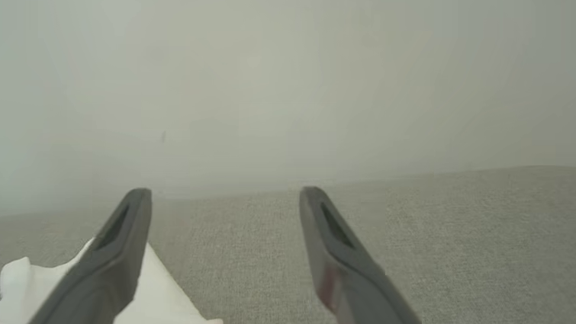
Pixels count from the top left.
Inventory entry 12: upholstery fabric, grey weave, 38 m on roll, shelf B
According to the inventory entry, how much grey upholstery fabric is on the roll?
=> There are 38 m of grey upholstery fabric on the roll.
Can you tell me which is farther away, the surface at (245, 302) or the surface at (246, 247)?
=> The surface at (246, 247) is deeper.
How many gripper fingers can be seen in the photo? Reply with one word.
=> Two
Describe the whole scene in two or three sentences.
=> Two dark gripper fingers reach up from the bottom of the view, in front of a grey, textured surface. Something white with an uneven edge is at the lower left, partly behind one finger. The upper part of the picture is a plain, pale expanse.
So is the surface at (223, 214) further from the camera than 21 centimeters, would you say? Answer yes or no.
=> Yes
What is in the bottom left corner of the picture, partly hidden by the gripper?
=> It is something white with an uneven edge, possibly a piece of cloth or paper.
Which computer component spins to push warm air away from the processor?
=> A cooling fan spins to push warm air away from the processor.
